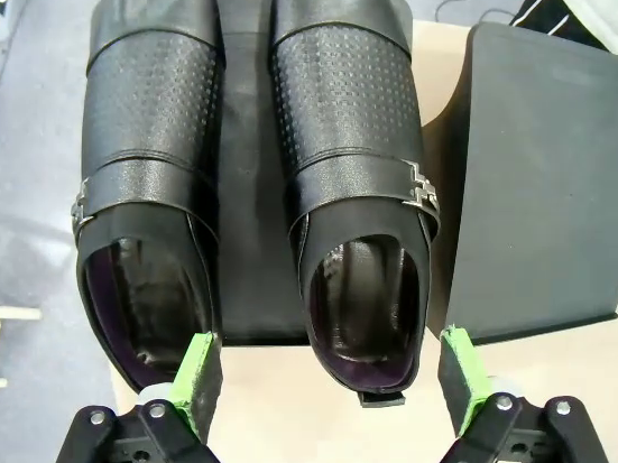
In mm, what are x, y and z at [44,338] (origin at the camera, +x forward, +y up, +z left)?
(1188, -378, 940)

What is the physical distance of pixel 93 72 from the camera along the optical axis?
191 millimetres

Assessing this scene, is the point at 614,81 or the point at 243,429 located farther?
the point at 243,429

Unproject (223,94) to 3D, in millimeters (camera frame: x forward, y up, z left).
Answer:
(239, 85, 53)

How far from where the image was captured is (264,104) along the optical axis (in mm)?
245

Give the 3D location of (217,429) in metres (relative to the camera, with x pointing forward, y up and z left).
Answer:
(0.363, -0.197, 0.092)

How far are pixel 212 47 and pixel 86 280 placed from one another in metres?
0.141

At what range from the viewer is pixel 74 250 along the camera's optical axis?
1.185 metres

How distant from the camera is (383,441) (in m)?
0.378

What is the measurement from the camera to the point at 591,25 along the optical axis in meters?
0.390

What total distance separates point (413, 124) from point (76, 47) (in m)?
1.408

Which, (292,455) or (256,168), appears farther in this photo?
(292,455)

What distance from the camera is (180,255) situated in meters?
0.175

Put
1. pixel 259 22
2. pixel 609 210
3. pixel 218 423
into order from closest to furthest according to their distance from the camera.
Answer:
pixel 259 22 < pixel 609 210 < pixel 218 423

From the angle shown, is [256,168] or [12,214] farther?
[12,214]

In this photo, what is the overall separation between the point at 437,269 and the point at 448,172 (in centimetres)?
8.2

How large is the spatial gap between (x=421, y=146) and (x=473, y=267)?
0.429ft

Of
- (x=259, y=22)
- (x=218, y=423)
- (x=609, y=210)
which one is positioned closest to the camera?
(x=259, y=22)

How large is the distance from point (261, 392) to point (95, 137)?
0.912 feet

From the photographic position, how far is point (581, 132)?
0.267m

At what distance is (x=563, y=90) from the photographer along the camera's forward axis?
255 mm

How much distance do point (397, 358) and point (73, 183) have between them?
128.3 cm

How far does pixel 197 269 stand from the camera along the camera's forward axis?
0.604 feet
